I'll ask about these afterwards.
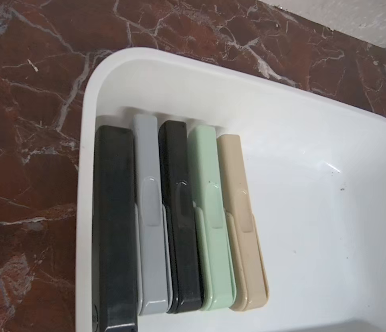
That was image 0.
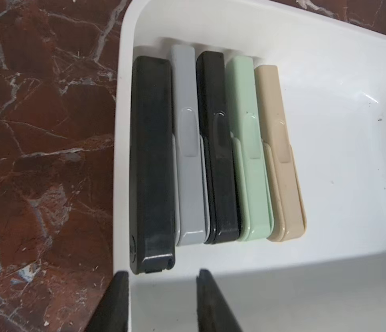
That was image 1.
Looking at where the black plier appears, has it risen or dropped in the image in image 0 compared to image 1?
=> dropped
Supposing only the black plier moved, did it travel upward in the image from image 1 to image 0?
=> no
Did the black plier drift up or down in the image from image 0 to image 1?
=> up
